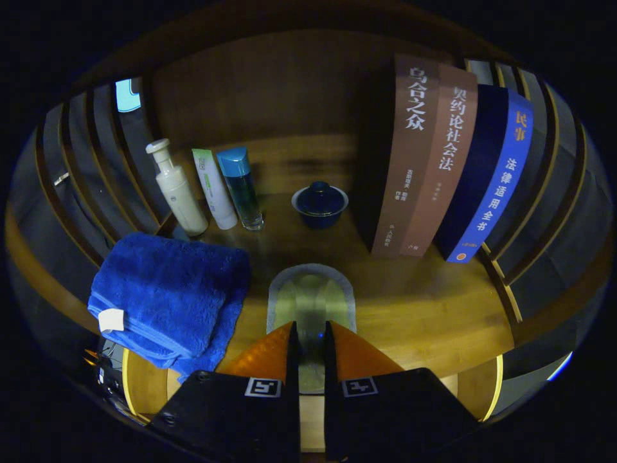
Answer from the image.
camera depth of the folded blue towel at (169, 296) (inches):
6.3
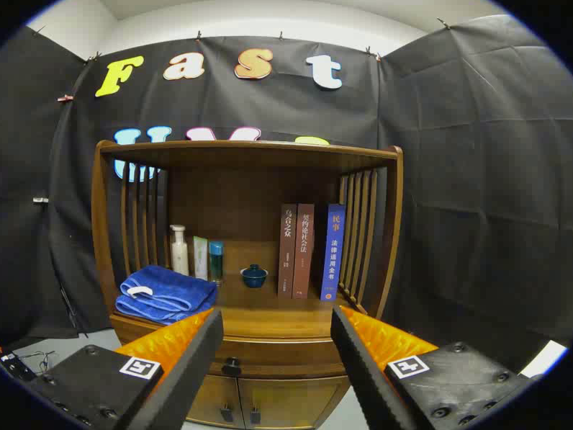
camera depth of pixel (309, 185) (inches):
27.9
